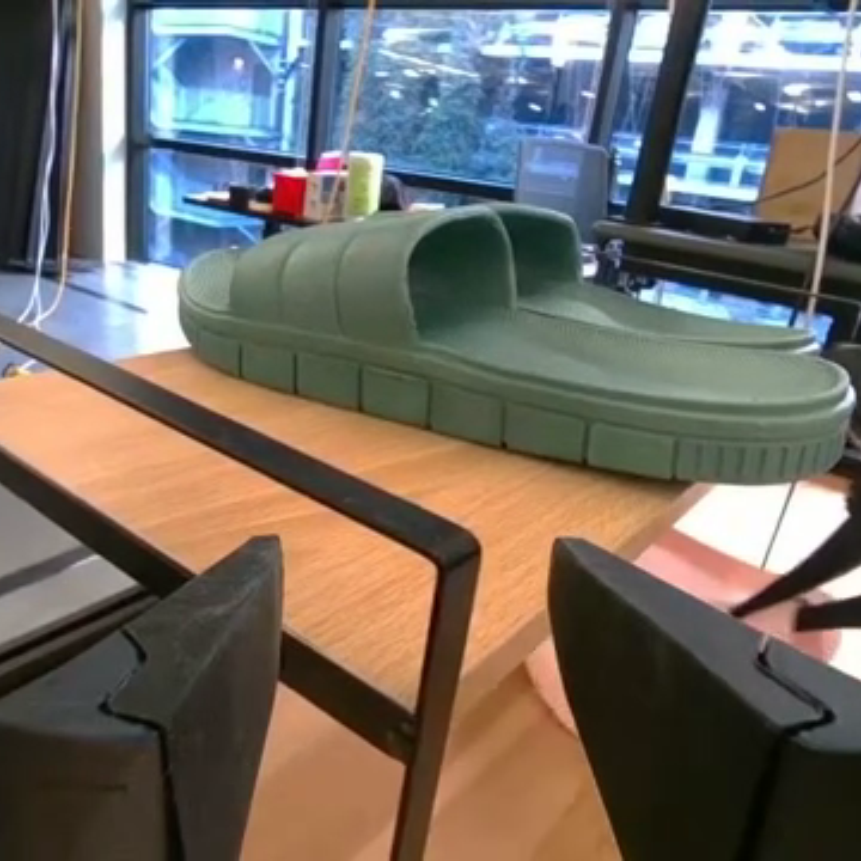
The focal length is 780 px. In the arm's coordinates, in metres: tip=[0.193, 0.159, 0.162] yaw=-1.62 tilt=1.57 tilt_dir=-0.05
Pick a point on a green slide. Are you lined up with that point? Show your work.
Green slide: at (357, 314)
Spot straight below the gripper: (422, 574)
Gap right in the image ≈ -0.010 m
Gap up in the image ≈ 0.134 m
Image right, in the arm's axes = (cos(yaw), sin(yaw)) = (cos(-1.62), sin(-1.62)) = (-0.049, -0.999)
Image up, in the arm's axes = (-sin(yaw), cos(yaw)) = (0.999, -0.049)
Move = gap right · image right + gap up · image up = -0.010 · (-0.049, -0.999) + 0.134 · (0.999, -0.049) = (0.134, 0.003) m
Goal = tip + move = (0.193, 0.159) + (0.134, 0.003) = (0.327, 0.162) m
Length of the move = √(0.134² + 0.003²) = 0.134 m
Lined up (within 0.02 m)? 0.134 ≥ 0.02, so no
